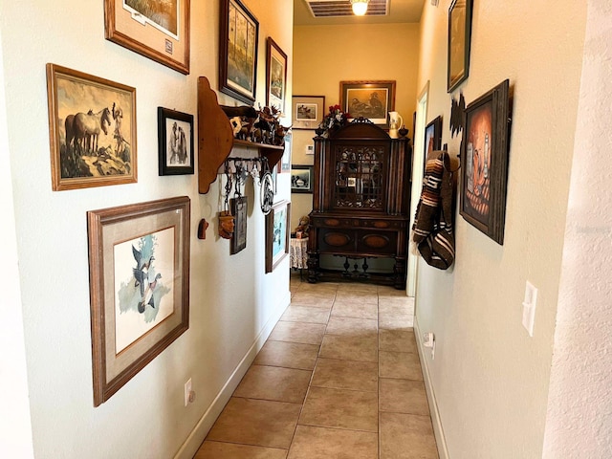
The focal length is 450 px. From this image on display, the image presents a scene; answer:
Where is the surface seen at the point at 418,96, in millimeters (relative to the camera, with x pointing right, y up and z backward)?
(1121, 1331, -4535)

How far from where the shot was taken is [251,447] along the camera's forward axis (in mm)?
2221

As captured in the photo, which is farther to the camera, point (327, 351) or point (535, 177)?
point (327, 351)

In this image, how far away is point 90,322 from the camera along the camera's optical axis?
133 centimetres

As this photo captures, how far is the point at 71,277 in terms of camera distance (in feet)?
4.06

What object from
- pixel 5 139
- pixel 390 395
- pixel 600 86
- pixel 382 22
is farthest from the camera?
pixel 382 22

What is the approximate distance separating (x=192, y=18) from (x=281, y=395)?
2066mm

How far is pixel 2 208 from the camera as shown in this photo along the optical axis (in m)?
1.03

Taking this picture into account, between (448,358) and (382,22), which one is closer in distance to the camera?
(448,358)

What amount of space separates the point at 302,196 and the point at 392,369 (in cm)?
279

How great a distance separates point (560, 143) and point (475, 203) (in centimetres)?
71

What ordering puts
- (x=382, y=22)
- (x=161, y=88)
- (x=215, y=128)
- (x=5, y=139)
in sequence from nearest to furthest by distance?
(x=5, y=139)
(x=161, y=88)
(x=215, y=128)
(x=382, y=22)

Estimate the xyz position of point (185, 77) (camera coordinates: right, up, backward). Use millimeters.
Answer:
(-495, 625, -1874)

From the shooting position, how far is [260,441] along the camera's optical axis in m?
2.27

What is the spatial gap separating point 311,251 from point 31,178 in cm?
408

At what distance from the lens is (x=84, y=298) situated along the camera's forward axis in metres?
1.30

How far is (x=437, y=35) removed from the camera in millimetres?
3100

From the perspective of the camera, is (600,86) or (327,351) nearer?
(600,86)

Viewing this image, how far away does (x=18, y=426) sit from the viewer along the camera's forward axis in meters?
1.12

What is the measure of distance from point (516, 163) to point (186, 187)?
1282 millimetres

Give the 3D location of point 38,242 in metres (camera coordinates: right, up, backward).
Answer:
(-0.65, -0.03, -1.11)

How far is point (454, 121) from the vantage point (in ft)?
7.40

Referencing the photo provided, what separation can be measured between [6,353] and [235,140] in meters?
1.33
